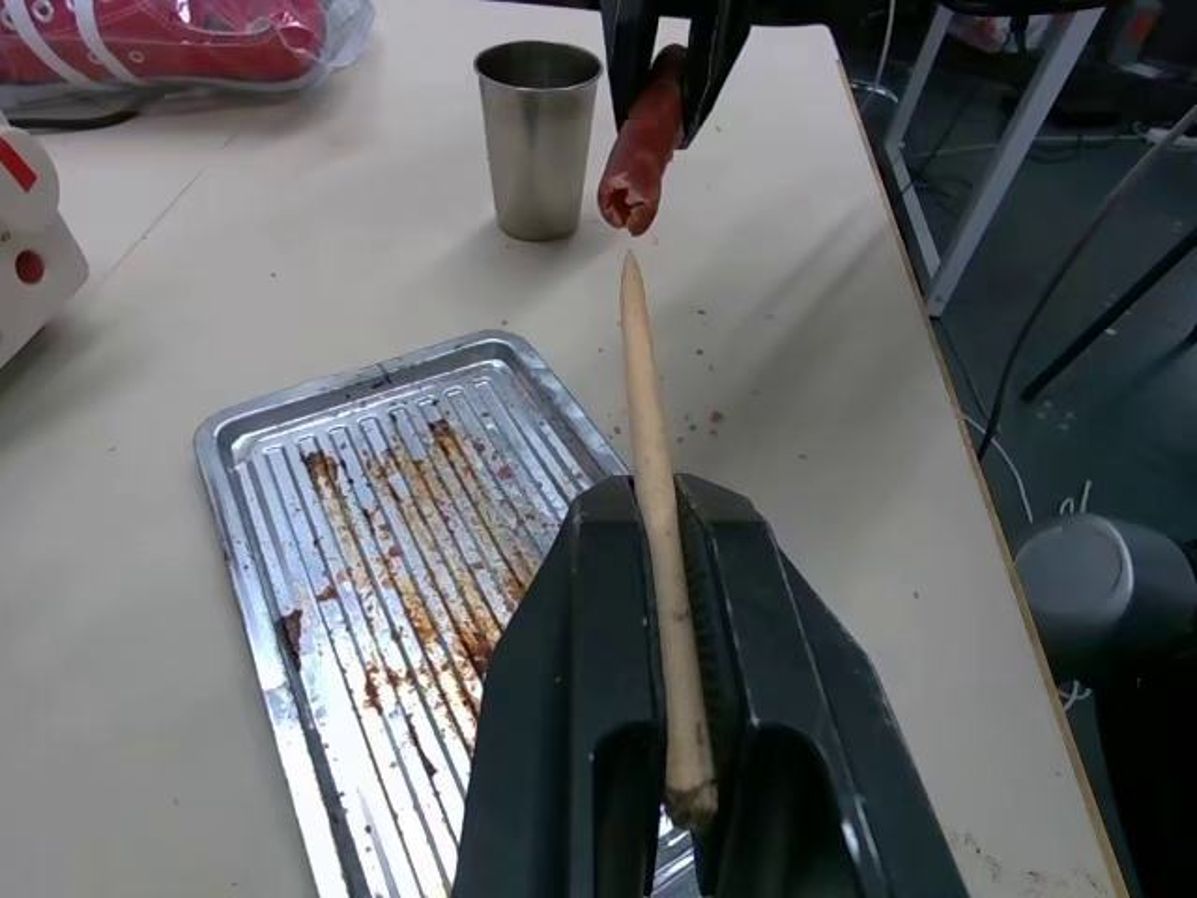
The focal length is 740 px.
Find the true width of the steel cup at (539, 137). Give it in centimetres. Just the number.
5.1
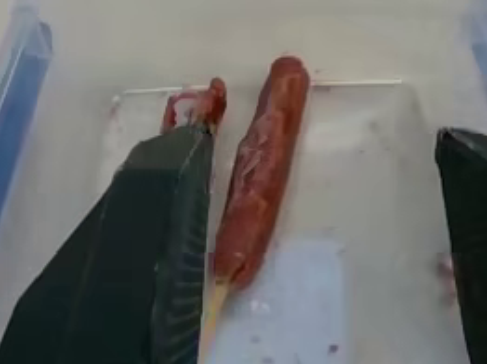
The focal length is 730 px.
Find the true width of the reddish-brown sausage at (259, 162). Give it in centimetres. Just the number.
1.8
